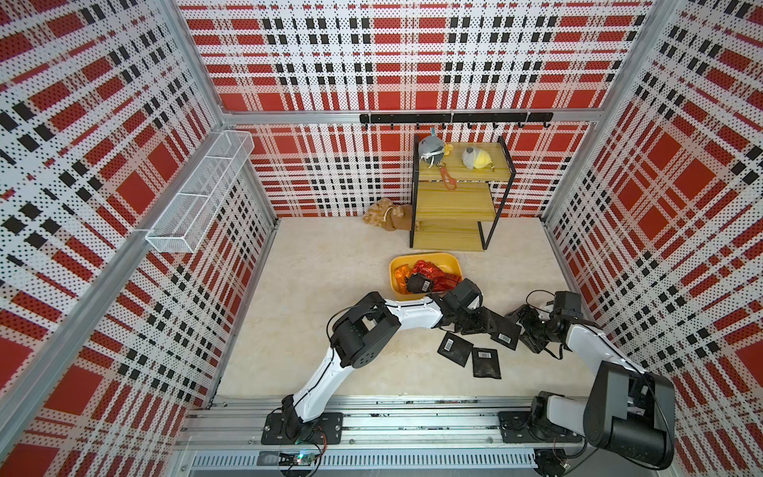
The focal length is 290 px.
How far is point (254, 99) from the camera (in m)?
0.892
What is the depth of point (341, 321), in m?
0.586
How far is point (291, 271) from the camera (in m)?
1.085
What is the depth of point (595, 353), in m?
0.527
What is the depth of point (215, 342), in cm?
90.0
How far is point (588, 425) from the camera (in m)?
0.456
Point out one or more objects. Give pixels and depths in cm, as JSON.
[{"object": "orange red strap", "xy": [451, 183], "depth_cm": 86.1}, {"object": "wooden shelf rack black frame", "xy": [457, 188], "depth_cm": 84.7}, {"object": "grey plush toy", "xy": [431, 148], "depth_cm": 86.7}, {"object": "brown plush toy", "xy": [392, 217], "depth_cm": 111.1}, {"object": "white wire mesh basket", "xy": [182, 227], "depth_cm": 69.7}, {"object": "black hook rail", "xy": [366, 117], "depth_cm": 89.8}]
